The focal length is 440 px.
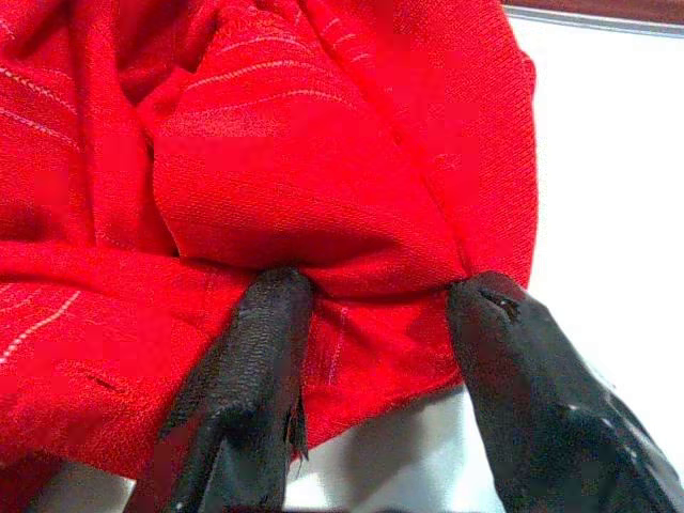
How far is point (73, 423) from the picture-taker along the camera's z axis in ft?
0.225

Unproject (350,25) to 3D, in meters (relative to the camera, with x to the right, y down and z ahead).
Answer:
(0.002, -0.063, 0.115)

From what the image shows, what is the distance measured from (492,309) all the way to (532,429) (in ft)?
0.073

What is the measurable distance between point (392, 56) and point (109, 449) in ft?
0.352

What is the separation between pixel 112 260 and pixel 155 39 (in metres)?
0.064

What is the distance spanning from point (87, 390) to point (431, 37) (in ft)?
0.354

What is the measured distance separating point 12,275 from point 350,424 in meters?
0.076

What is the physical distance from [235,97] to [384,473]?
96 millimetres

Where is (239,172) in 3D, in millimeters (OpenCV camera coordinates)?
(-21, -17, 86)

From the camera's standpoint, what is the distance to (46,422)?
6.7 cm

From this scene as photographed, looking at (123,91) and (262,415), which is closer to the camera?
(262,415)

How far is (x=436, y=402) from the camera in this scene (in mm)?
113

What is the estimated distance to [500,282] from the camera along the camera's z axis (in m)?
0.087

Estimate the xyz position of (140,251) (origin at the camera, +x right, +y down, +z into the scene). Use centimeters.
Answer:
(-4.8, -0.2, 10.1)

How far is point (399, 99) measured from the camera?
0.110m

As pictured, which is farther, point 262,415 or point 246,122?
point 246,122

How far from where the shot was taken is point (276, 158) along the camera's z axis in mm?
87

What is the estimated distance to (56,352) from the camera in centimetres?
7.2

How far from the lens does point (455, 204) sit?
0.104m

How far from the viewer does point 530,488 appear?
0.064 metres

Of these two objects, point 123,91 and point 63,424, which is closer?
point 63,424
